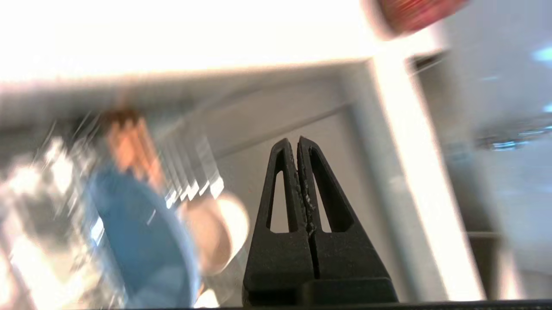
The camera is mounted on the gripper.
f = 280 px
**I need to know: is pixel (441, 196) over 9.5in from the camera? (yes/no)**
yes

